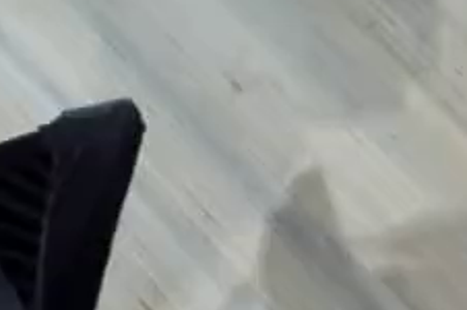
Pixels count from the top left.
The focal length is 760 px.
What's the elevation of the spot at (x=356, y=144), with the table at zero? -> Its height is 0.00 m.
